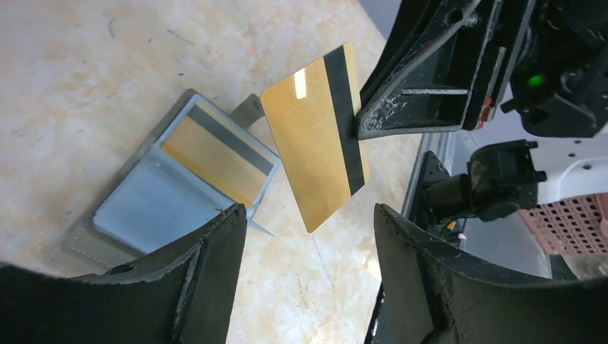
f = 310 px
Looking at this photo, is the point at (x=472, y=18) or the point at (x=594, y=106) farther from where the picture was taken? point at (x=594, y=106)
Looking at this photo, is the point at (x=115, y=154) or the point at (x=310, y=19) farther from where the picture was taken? point at (x=310, y=19)
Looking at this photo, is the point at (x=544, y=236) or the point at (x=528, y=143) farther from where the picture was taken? point at (x=544, y=236)
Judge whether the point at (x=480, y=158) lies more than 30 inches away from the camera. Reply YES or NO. NO
